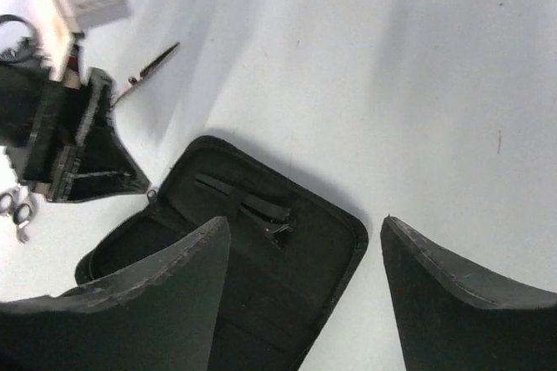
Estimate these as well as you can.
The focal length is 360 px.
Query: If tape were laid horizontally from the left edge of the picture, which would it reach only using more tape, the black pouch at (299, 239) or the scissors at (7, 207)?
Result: the black pouch
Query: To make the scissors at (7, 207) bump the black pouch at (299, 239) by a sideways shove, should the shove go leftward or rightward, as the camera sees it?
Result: rightward
